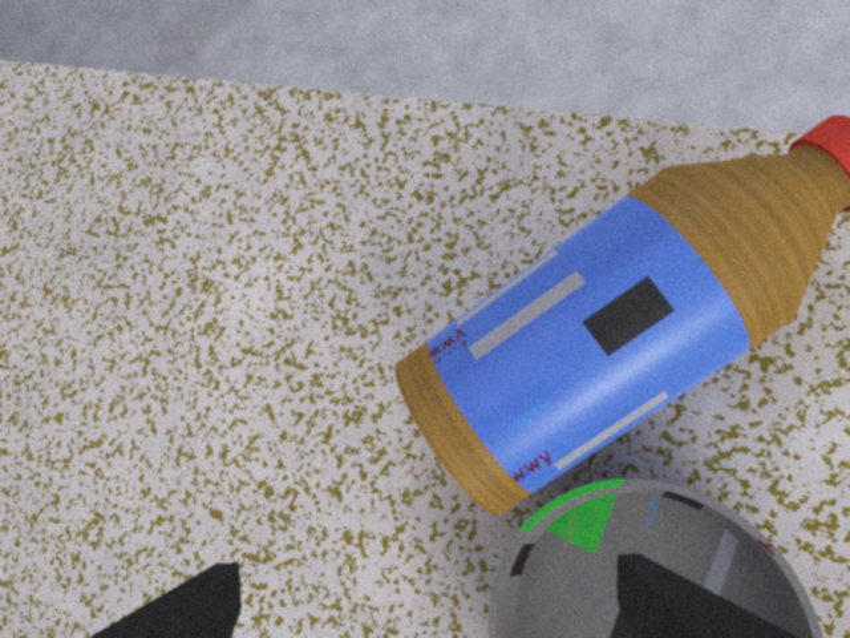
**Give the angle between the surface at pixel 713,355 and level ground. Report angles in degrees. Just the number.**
62

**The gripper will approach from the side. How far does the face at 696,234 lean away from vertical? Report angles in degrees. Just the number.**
88

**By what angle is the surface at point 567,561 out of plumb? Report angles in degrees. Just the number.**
90

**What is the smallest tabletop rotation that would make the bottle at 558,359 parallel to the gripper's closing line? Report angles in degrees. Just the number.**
32

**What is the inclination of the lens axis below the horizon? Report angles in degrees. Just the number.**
69

